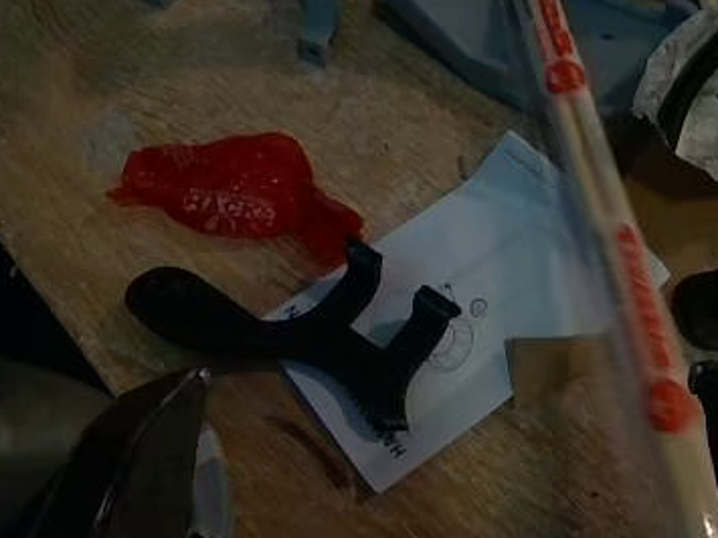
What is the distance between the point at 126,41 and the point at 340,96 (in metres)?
0.07

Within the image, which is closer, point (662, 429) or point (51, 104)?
point (662, 429)

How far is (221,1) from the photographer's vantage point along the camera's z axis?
0.27 meters

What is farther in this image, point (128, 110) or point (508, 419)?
point (128, 110)

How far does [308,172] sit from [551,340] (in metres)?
0.08

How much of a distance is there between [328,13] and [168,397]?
0.603 feet

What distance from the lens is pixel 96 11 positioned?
0.896ft

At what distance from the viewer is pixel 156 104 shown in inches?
10.06

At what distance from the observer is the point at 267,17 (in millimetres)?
267

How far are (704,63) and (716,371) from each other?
12.6cm

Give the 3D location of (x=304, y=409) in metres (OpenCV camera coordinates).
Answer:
(-0.013, 0.034, 0.203)

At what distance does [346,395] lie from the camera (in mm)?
200

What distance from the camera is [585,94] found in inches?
8.15

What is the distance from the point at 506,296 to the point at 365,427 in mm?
49

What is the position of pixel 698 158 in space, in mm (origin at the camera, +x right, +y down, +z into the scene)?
(80, -26, 192)

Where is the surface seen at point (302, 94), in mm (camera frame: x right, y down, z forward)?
(-17, -53, 252)

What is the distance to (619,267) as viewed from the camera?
184 millimetres

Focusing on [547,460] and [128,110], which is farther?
[128,110]

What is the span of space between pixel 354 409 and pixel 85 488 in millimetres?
122

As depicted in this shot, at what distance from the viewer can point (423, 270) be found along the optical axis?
8.44 inches

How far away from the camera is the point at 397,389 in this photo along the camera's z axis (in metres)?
0.20
